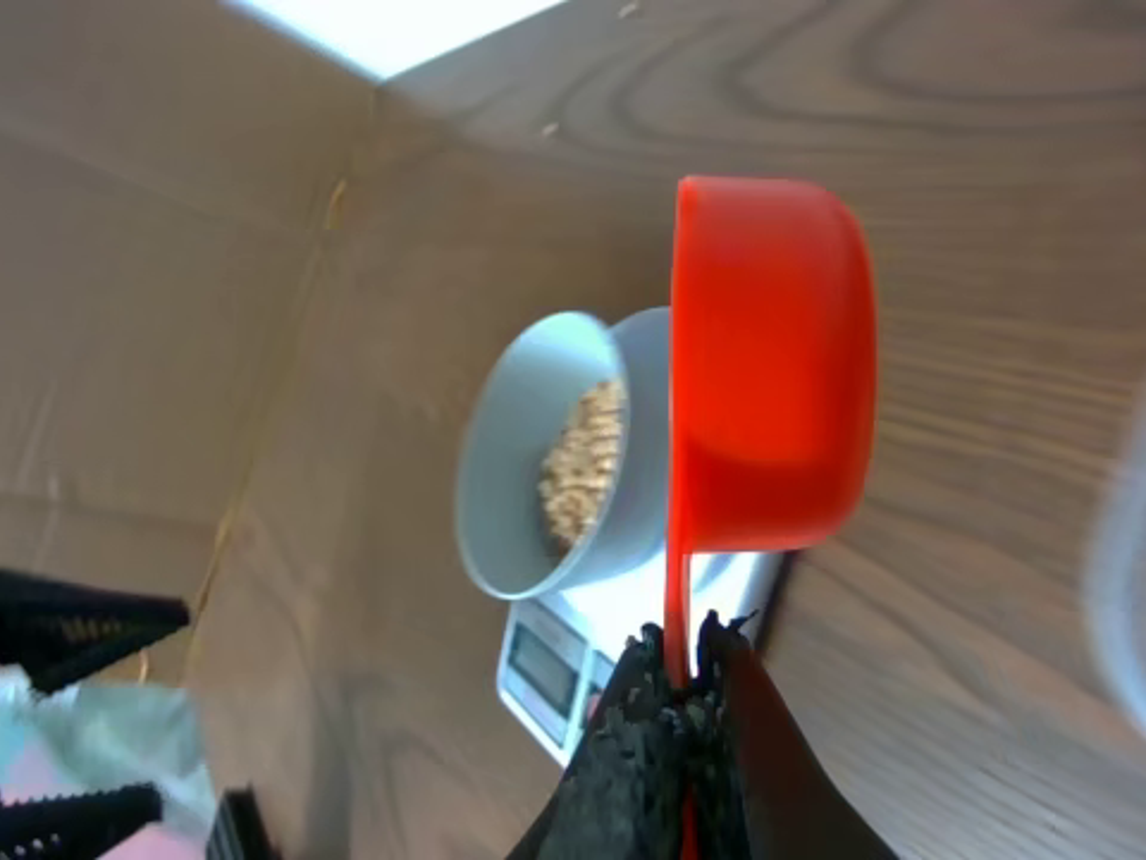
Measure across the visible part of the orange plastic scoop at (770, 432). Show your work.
Actual size ≈ 2.7 cm
Opposite edges: (671, 430), (869, 435)
Apparent size = √((869 − 671)² + (435 − 430)²) = 198 px
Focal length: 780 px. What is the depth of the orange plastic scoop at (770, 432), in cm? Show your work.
Distance = focal length × actual size / apparent size = 780 × 2.7 / 198 = 10.6 cm
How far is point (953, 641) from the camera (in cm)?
25.6
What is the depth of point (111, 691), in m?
0.961
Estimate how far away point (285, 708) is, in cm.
68.6
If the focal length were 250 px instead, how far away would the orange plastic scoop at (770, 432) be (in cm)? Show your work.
Distance = focal length × actual size / apparent size = 250 × 2.7 / 198 = 3.4 cm
